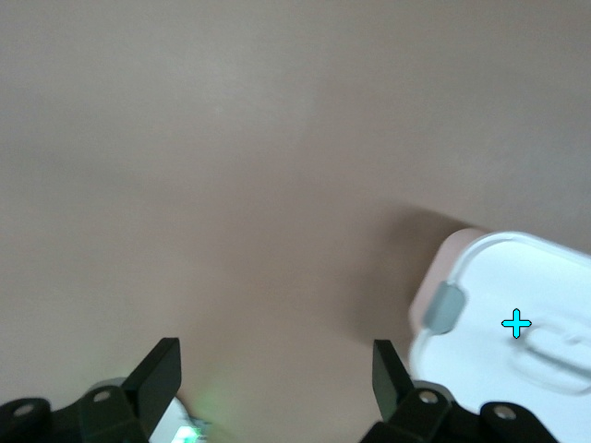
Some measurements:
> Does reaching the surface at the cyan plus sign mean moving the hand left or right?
Right.
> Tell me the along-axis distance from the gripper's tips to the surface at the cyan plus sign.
0.269 m.
